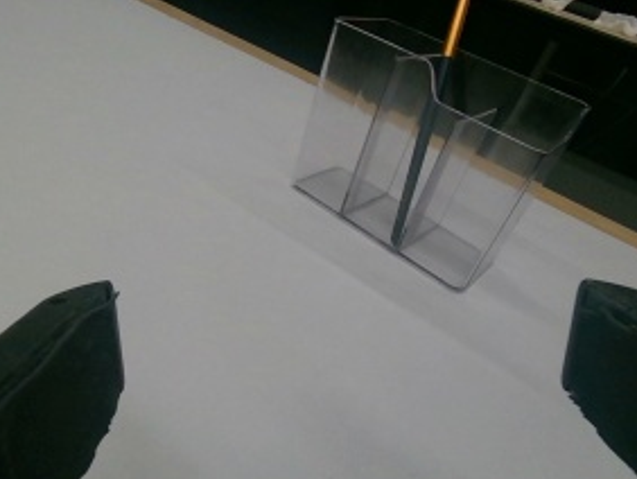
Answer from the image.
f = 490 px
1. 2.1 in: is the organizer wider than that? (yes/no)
Yes
